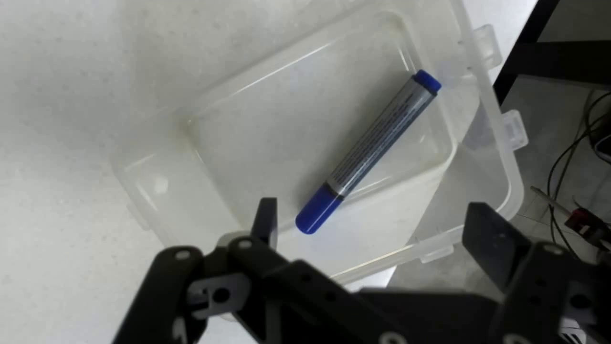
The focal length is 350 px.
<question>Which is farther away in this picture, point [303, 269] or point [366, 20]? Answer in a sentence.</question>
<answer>Point [366, 20] sits farther back.</answer>
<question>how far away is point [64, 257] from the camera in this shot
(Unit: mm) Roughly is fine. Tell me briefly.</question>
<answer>285 millimetres from the camera.</answer>
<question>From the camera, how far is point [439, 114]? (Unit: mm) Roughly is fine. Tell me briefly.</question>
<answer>Somewhere near 227 millimetres.</answer>
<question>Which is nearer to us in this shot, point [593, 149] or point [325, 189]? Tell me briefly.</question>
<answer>Looks like point [325, 189].</answer>
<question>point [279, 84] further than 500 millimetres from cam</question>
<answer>nope</answer>
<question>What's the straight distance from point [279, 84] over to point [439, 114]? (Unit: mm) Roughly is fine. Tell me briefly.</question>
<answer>Roughly 106 millimetres.</answer>
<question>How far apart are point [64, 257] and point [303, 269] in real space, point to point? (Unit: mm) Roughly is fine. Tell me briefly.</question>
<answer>Somewhere around 276 millimetres.</answer>
